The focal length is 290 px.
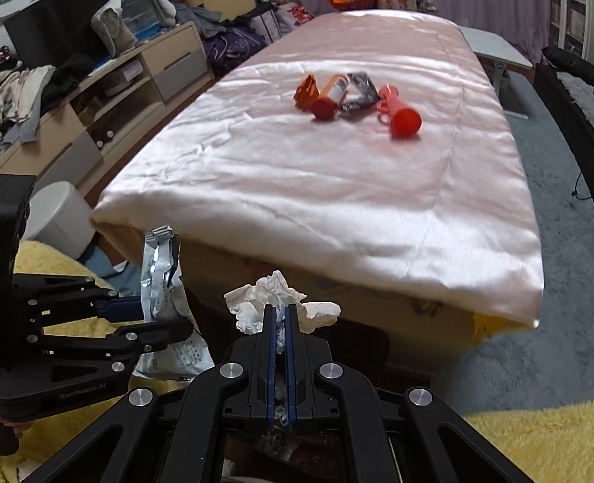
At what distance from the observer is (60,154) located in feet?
3.153

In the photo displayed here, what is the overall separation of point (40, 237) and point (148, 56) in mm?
1169

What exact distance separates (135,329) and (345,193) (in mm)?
200

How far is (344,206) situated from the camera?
243 mm

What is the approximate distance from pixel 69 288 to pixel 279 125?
0.992 ft

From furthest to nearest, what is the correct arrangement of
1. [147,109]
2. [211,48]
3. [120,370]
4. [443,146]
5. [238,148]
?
1. [211,48]
2. [147,109]
3. [238,148]
4. [443,146]
5. [120,370]

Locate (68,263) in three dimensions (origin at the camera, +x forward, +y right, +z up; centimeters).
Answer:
(28.2, -28.7, -2.8)

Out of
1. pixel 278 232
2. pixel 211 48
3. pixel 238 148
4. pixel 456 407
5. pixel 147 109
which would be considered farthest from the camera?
pixel 211 48

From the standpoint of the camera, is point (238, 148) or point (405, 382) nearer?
point (238, 148)

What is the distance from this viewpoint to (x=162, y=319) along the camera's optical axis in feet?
0.546

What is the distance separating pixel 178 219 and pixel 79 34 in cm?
179.1

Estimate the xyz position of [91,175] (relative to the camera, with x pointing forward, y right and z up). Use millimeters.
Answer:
(1158, -1022, 335)

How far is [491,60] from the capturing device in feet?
2.730

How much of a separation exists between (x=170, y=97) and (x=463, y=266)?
1.782m

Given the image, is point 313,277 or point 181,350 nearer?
point 181,350

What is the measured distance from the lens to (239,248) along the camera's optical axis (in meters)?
0.263

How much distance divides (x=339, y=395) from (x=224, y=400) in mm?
32

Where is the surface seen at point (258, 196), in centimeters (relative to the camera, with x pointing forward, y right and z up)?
(27.1, -3.6, 4.3)

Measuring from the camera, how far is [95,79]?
1.006 metres

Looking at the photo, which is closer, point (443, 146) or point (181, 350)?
point (181, 350)

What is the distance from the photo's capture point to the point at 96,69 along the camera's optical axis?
1.076 metres

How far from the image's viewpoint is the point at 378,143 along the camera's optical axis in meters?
0.294

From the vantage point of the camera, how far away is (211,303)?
0.588 meters
